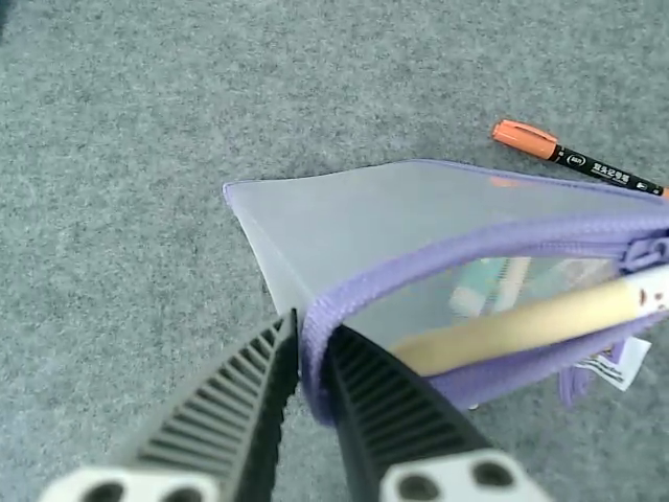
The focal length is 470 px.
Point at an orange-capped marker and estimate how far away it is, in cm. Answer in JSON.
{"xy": [516, 135], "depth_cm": 31.1}
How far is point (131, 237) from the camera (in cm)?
30.3
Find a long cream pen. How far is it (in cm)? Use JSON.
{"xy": [572, 314], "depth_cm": 13.6}
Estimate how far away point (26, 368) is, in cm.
28.4
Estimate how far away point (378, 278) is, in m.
0.115
